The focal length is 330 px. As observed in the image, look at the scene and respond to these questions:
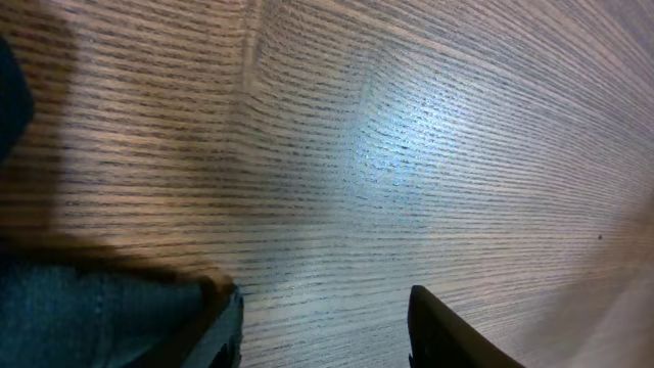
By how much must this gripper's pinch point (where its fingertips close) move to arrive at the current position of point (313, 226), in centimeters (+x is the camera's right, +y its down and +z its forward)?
(-0.4, -2.0, 1.0)

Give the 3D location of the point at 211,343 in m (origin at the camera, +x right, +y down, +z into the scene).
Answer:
(-0.025, 0.034, 0.071)

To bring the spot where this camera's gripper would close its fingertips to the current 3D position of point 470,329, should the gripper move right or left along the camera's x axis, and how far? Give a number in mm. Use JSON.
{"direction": "right", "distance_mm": 30}

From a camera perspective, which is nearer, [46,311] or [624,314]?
[46,311]

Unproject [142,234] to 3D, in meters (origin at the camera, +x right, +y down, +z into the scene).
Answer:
(-0.045, 0.012, 0.080)

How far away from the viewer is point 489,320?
0.19m

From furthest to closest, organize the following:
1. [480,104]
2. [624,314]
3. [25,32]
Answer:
[624,314]
[480,104]
[25,32]

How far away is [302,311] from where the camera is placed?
0.374 feet

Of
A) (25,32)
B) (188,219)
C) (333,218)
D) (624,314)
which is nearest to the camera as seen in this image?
(25,32)

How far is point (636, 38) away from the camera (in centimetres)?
18.2

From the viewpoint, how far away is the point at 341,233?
0.11m

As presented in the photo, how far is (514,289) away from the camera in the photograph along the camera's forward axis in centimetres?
19.7

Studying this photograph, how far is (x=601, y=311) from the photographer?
310 mm

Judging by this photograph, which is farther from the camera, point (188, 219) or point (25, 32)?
point (188, 219)

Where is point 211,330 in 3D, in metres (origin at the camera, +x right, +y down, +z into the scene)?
(-0.025, 0.031, 0.071)

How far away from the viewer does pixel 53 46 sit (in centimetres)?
6.2

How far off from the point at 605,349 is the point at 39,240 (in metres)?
0.50

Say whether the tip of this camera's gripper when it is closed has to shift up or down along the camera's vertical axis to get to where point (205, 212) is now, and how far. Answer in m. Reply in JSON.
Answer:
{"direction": "up", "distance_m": 0.027}

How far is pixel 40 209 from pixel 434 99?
0.375 ft

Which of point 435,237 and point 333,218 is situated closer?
point 333,218

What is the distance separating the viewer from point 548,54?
143mm

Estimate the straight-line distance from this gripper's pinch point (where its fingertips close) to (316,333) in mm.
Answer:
33

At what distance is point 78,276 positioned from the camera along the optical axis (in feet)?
0.21

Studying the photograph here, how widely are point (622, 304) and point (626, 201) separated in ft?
0.53

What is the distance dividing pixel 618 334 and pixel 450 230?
0.39 m

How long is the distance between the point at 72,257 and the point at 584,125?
230 mm

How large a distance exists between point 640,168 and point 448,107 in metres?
0.23
